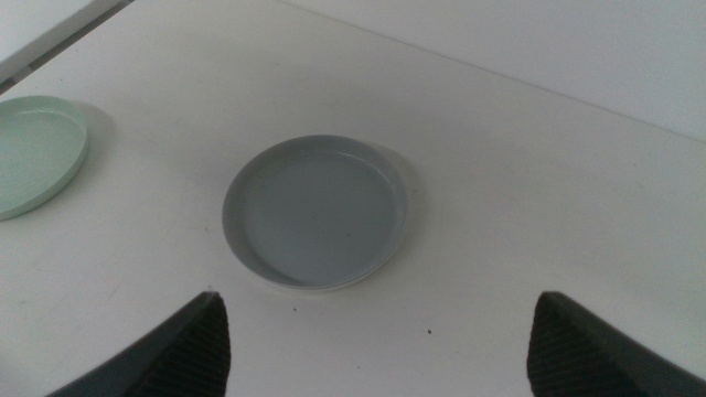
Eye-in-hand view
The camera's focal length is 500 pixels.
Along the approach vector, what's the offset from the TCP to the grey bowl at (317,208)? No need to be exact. 0.37 m
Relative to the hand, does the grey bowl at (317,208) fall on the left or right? Left
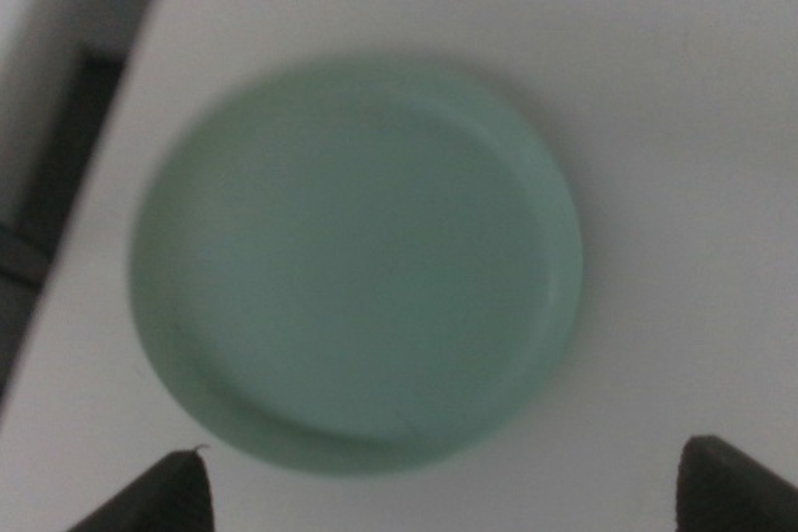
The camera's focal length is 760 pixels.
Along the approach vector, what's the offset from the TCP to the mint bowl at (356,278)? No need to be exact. 0.21 m
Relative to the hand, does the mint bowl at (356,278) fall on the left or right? Left
